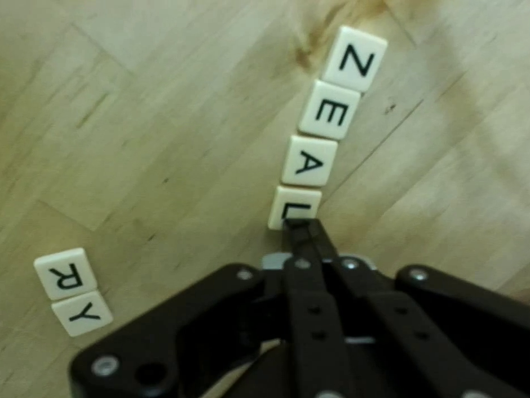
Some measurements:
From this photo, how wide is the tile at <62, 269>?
1.9 centimetres

